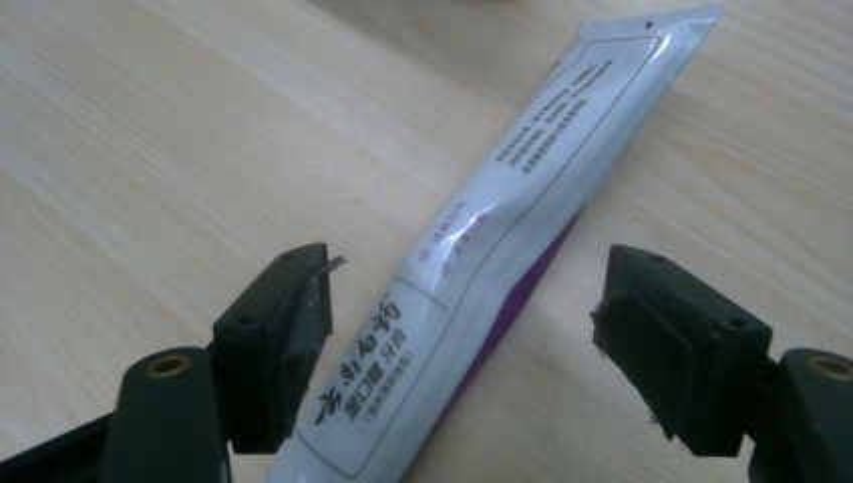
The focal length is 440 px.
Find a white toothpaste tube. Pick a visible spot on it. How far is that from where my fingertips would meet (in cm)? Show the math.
Where the fingertips would meet: pixel (460, 266), depth ≈ 11.2 cm
White toothpaste tube: pixel (475, 264), depth ≈ 11.5 cm
Forward = object depth − fingertip depth = 11.5 − 11.2 = 0.3 cm
Right of the fingertips ≈ 0.4 cm
Down from the fingertips ≈ 0.0 cm
Distance = √(forward² + right² + down²) = √(0.3² + 0.4² + 0.0²) = 0.5 cm
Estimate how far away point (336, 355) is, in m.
0.135
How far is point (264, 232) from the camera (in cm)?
14.9
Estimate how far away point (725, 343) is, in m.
0.063
